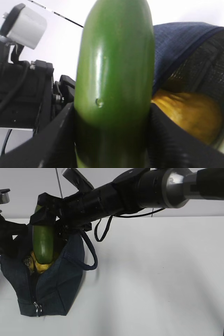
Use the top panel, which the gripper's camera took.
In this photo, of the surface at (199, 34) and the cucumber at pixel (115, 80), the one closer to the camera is the cucumber at pixel (115, 80).
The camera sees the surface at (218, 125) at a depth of 18 cm.
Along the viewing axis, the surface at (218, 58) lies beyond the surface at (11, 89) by 10 cm.
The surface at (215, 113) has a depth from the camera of 18 cm.
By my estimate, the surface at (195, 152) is 6 cm from the camera.
